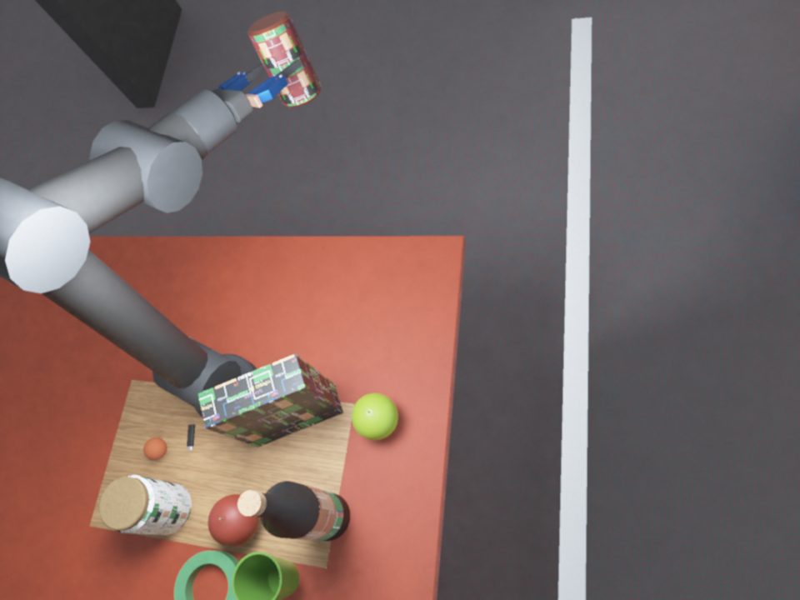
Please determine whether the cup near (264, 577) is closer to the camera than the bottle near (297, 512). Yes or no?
No.
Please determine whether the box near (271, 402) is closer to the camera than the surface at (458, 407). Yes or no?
Yes.
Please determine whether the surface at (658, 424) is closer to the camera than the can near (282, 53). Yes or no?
No.
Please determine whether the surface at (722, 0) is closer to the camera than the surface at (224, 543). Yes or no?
No.
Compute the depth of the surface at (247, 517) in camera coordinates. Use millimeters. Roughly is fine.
1040 mm.
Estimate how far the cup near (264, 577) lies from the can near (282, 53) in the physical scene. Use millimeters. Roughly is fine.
807 mm.
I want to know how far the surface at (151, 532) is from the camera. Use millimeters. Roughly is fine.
1059 mm.
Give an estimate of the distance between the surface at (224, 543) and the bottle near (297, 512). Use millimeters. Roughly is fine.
239 mm.
